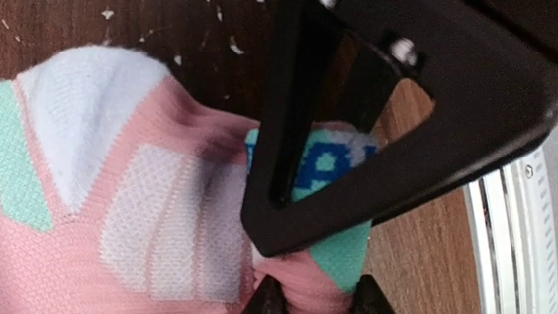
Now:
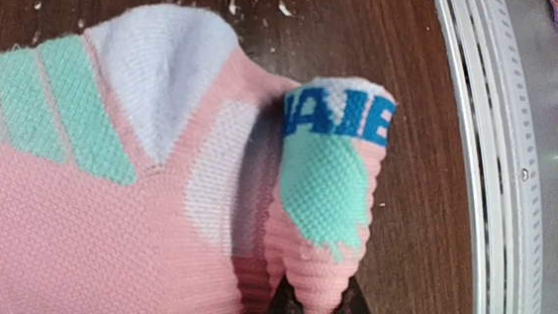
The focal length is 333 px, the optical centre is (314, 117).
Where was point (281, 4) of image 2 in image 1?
[232, 43]
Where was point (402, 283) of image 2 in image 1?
[397, 311]
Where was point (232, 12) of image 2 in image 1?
[178, 63]
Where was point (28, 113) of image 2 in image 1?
out of view
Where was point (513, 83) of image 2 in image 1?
hidden
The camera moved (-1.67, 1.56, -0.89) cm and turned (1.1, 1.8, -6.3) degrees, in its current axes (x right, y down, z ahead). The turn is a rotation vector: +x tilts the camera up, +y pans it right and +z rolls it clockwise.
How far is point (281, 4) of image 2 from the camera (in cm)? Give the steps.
Same point in image 1: (232, 43)
Lens distortion: small
Without the rotation = (232, 43) rotated by (-1.1, -1.8, 6.3) degrees = (230, 40)
Shift in x = 230 - 281 = -51 px
Pixels from centre = 230 - 314 = -84 px
Depth = (focal length × move right - pixels from centre × move ahead) / shift = (333 × (-1.67) - (-84) × (-0.89)) / (-51) = (-556.11 - 74.76) / (-51) = -630.87 / (-51) = 12.4 cm
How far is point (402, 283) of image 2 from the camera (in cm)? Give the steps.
Same point in image 1: (397, 311)
Lens distortion: too large to triangulate
Depth by eye ≈ 13.4 cm
